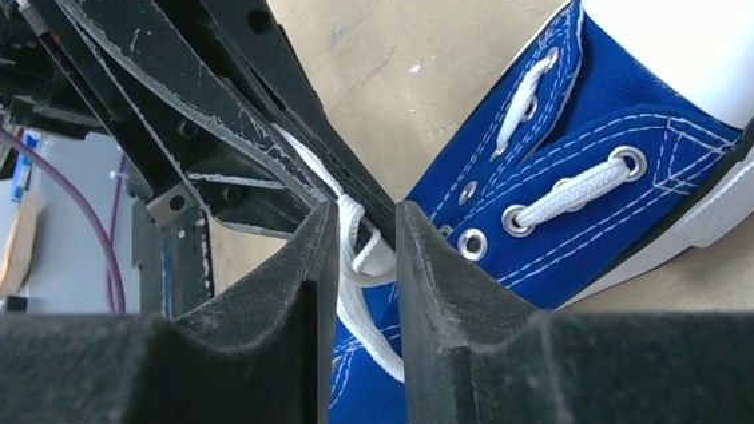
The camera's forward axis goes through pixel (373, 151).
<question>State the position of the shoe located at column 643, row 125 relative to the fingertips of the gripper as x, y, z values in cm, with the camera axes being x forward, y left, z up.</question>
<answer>(0.2, -7.2, 2.2)</answer>
